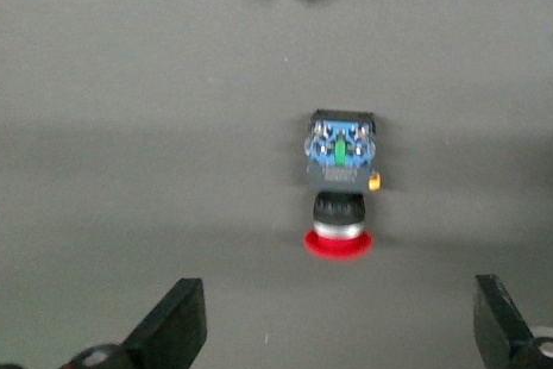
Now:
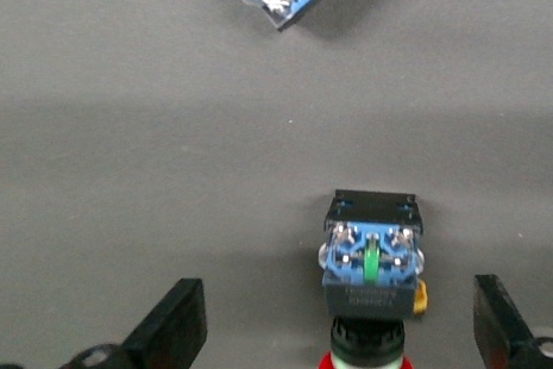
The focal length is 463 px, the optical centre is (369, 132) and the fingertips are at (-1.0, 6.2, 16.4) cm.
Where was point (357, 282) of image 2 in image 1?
[330, 165]
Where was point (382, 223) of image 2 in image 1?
[347, 121]
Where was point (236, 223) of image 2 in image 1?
[245, 134]
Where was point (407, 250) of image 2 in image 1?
[364, 142]
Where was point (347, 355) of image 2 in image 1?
[325, 218]
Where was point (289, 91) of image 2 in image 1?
[284, 38]
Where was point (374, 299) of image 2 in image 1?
[342, 177]
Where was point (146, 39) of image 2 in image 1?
[186, 2]
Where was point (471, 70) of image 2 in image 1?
[409, 23]
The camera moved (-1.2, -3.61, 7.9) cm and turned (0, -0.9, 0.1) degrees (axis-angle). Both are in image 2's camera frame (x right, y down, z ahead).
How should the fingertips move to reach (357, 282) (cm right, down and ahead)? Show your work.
Match in image 1: (330, 165)
Lens distortion: small
Without the rotation = (330, 165) rotated by (0, 0.9, -0.1) degrees = (337, 165)
Shift in y = 165 - 282 = -117 px
Pixels from centre = 165 - 132 = 33 px
Depth = (focal length * move down - pixels from centre * move ahead) / shift = (463 * (-3.61) - 33 * 7.9) / (-117) = (-1671.43 - 260.7) / (-117) = -1932.13 / (-117) = 16.5 cm
Right of the camera = (x - centre x) * depth / focal length = (357 - 369) * 16.5 / 463 = -0.4 cm
Down from the camera = (y - centre y) * depth / focal length = (282 - 132) * 16.5 / 463 = 5.3 cm
Offset = (right, down, depth) - fingertips = (-0.4, 5.3, 16.5) - (-1.0, 6.2, 16.4) = (0.6, -0.9, 0.1) cm
Between the fingers? yes
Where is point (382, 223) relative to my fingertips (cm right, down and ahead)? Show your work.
Match in image 1: (347, 121)
Lens distortion: small
Without the rotation = (347, 121) rotated by (0, 0.9, -0.1) degrees = (354, 121)
Shift in y = 121 - 223 = -102 px
Pixels from centre = 121 - 132 = -11 px
Depth = (focal length * move down - pixels from centre * move ahead) / shift = (463 * (-3.61) - (-11) * 7.9) / (-102) = (-1671.43 - (-86.9)) / (-102) = -1584.53 / (-102) = 15.5 cm
Right of the camera = (x - centre x) * depth / focal length = (382 - 369) * 15.5 / 463 = 0.4 cm
Down from the camera = (y - centre y) * depth / focal length = (223 - 132) * 15.5 / 463 = 3.0 cm
Offset = (right, down, depth) - fingertips = (0.4, 3.0, 15.5) - (-1.0, 6.2, 16.4) = (1.4, -3.2, -0.9) cm
Between the fingers? no
